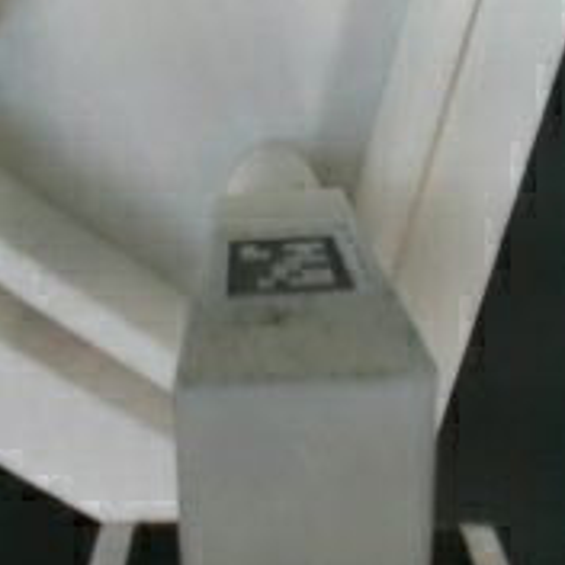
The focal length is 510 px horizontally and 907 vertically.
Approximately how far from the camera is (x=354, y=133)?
14.8 cm

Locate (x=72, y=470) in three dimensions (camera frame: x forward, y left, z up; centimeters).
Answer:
(13.4, 5.7, -2.8)

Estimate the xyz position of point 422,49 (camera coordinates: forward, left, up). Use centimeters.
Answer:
(12.5, -3.4, 3.2)

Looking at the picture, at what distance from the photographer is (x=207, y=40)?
141 millimetres

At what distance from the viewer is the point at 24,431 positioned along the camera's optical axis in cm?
13.1

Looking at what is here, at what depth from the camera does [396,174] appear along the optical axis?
125 mm

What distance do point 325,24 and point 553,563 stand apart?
132 millimetres

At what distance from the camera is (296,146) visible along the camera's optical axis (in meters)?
0.15

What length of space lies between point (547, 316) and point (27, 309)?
0.15 m

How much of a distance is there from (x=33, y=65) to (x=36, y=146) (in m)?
0.01

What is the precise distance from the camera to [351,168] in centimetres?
15.0

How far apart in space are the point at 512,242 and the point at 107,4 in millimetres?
125

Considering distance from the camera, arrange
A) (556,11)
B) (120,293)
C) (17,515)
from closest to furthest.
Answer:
(556,11) < (120,293) < (17,515)

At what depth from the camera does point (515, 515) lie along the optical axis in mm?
178

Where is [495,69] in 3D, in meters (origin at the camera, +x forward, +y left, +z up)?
(0.119, -0.048, 0.027)

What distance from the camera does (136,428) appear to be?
13.3 centimetres

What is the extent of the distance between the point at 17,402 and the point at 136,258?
4.0 cm

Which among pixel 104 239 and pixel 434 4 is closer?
pixel 434 4

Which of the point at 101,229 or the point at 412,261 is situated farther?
the point at 101,229

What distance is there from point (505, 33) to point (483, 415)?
79 millimetres

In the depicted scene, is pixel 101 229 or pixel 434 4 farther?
pixel 101 229

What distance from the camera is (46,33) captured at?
0.14 m

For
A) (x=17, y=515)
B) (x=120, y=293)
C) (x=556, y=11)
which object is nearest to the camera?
(x=556, y=11)
